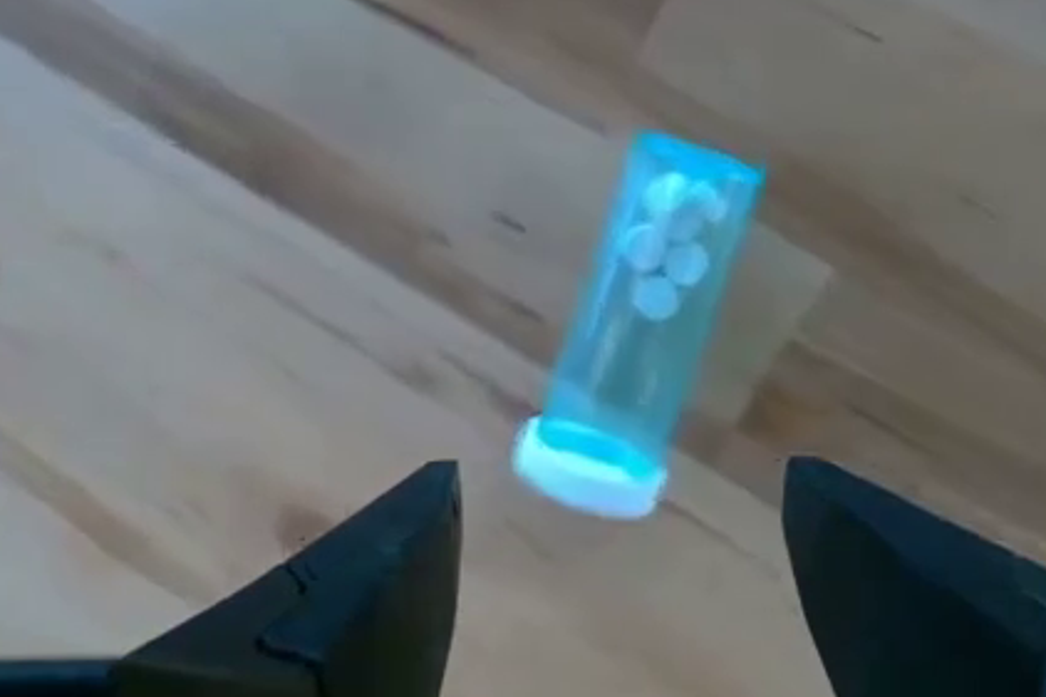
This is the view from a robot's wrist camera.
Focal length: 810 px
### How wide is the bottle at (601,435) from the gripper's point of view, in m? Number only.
0.025

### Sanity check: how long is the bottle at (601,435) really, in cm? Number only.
6.8

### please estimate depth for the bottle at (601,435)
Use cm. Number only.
14.7

